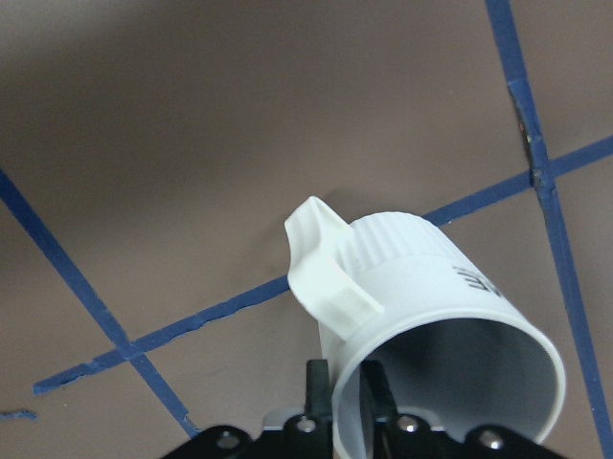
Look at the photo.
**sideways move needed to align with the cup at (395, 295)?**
Looks like 1.6cm to the right.

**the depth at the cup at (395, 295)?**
Estimated at 14.9cm.

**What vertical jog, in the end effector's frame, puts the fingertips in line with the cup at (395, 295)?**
Nudge it 3.7cm up.

